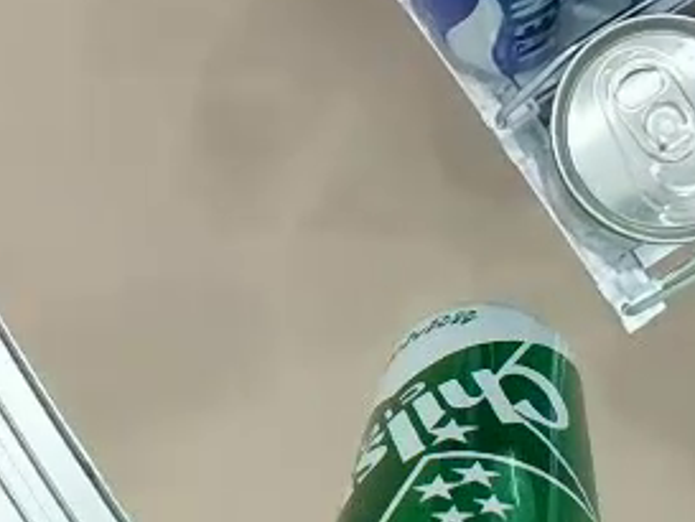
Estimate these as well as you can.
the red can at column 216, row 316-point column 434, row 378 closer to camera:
No red can in view
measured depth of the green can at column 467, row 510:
0.123 m
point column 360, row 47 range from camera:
0.354 m
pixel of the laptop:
Not in this picture
